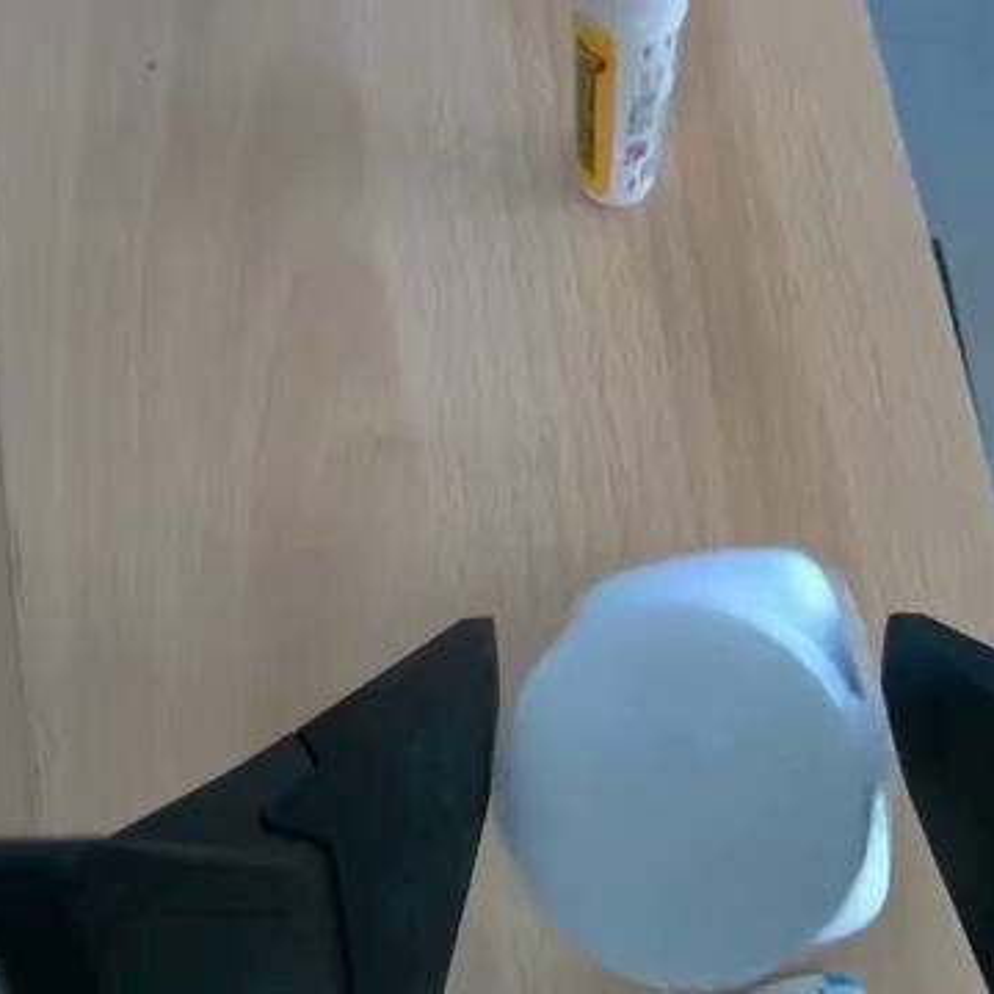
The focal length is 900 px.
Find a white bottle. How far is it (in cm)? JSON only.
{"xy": [617, 53], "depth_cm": 13.8}
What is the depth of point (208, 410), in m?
0.179
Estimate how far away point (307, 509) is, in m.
0.176
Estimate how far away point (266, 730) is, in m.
0.169
